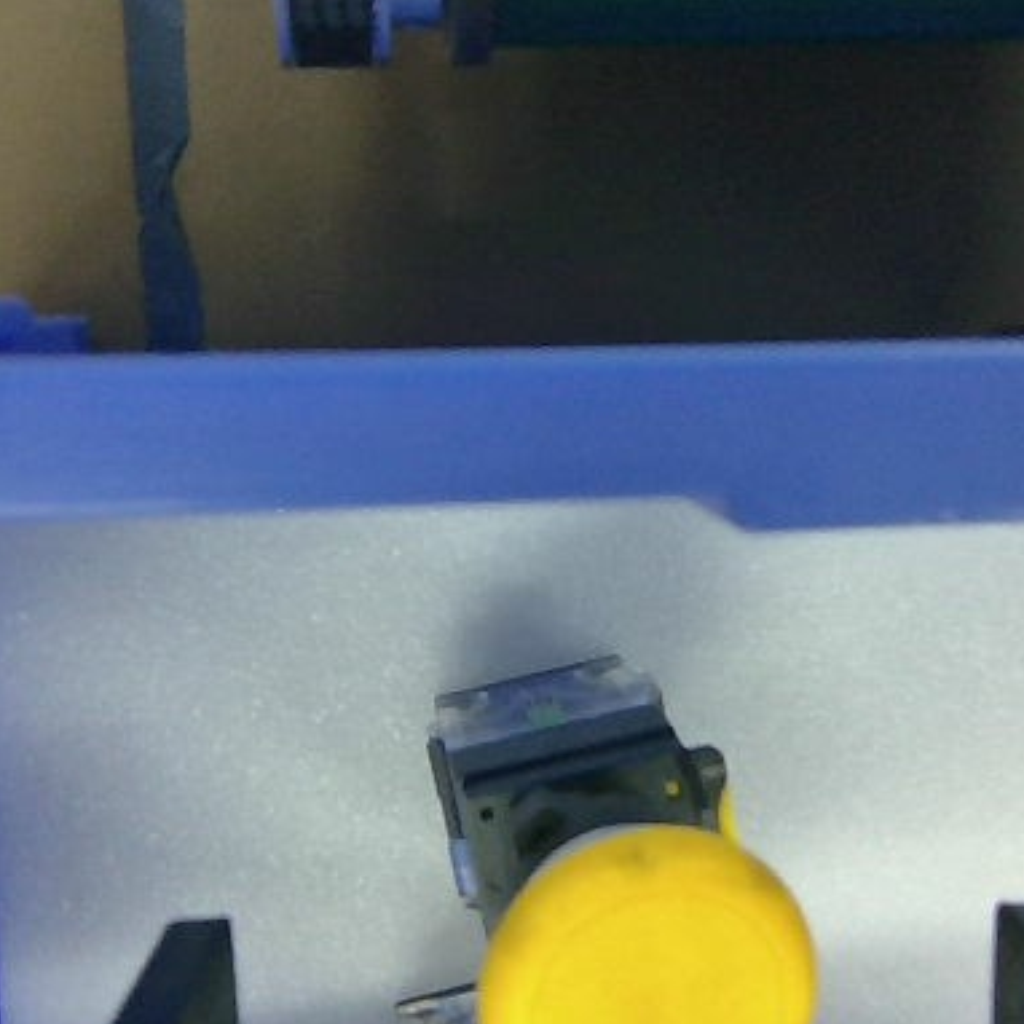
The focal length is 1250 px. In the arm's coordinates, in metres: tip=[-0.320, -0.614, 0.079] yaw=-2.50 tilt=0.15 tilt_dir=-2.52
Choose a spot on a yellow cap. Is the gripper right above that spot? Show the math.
Yellow cap: at (650, 979)
Where the gripper would land: (606, 939)
Offset right in the picture ≈ 0.001 m
Offset up in the picture ≈ 0.004 m
Picture right, in the arm's axes = (cos(yaw), sin(yaw)) = (cos(-2.50), sin(-2.50)) = (-0.801, -0.598)
Picture up, in the arm's axes = (-sin(yaw), cos(yaw)) = (0.598, -0.801)
Move = offset right * picture right + offset up * picture up = 0.001 * (-0.801, -0.598) + 0.004 * (0.598, -0.801) = (0.002, -0.004) m
New position = tip + move = (-0.320, -0.614) + (0.002, -0.004) = (-0.318, -0.618) m
Distance to move = sqrt(0.002^2 + (-0.004)^2) = 0.004 m
Lined up (within 0.02 m)? 0.004 < 0.02, so yes
